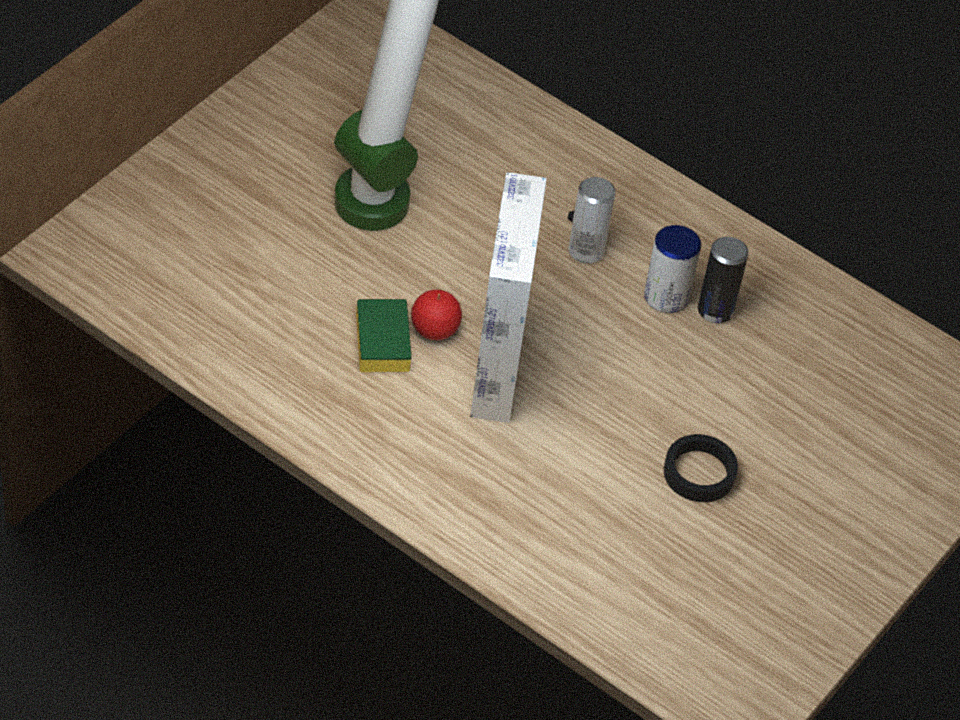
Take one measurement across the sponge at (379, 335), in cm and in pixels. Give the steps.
True size ≈ 7.2 cm
Endpoints: (357, 337), (409, 333)
Size in pixels = √((409 - 357)² + (337 - 333)²) = 52 px
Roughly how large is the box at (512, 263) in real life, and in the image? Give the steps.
True size ≈ 34.6 cm
Endpoints: (488, 419), (526, 175)
Size in pixels = √((526 - 488)² + (419 - 175)²) = 247 px
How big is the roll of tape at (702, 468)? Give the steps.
True size ≈ 9.7 cm
Endpoints: (665, 459), (735, 476)
Size in pixels = √((735 - 665)² + (476 - 459)²) = 72 px
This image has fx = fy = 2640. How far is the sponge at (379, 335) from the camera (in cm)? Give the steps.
Depth = focal length × true size / size in pixels = 2640 × 7.2 / 52 = 365.5 cm
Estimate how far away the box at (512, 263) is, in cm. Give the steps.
Depth = focal length × true size / size in pixels = 2640 × 34.6 / 247 = 369.8 cm
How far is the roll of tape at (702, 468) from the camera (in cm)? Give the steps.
Depth = focal length × true size / size in pixels = 2640 × 9.7 / 72 = 355.7 cm
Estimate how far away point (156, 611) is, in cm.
412.6
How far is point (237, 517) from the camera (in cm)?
425.6
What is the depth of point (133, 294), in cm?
371.0
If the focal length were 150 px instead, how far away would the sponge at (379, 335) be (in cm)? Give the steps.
Depth = focal length × true size / size in pixels = 150 × 7.2 / 52 = 20.8 cm
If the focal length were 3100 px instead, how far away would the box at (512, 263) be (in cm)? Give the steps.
Depth = focal length × true size / size in pixels = 3100 × 34.6 / 247 = 434.3 cm
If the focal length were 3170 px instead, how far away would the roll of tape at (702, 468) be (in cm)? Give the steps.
Depth = focal length × true size / size in pixels = 3170 × 9.7 / 72 = 427.1 cm
